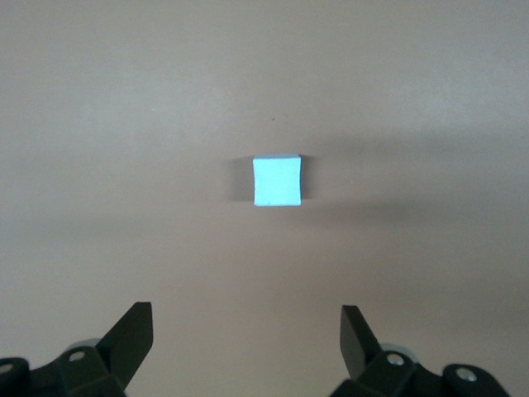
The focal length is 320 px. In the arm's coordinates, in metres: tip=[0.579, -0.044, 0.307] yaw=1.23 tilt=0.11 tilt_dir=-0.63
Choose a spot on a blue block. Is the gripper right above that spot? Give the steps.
Blue block: at (276, 171)
Spot straight below the gripper: (266, 204)
Error right in the image ≈ 0.016 m
Error up in the image ≈ 0.053 m
Image right, in the arm's axes = (cos(yaw), sin(yaw)) = (cos(1.23), sin(1.23)) = (0.334, 0.942)
Image up, in the arm's axes = (-sin(yaw), cos(yaw)) = (-0.942, 0.334)
Move = error right * image right + error up * image up = 0.016 * (0.334, 0.942) + 0.053 * (-0.942, 0.334) = (-0.045, 0.033) m
New position = tip + move = (0.579, -0.044) + (-0.045, 0.033) = (0.534, -0.011) m
Length of the move = sqrt((-0.045)^2 + 0.033^2) = 0.056 m
Lined up (within 0.02 m)? 0.056 >= 0.02, so no
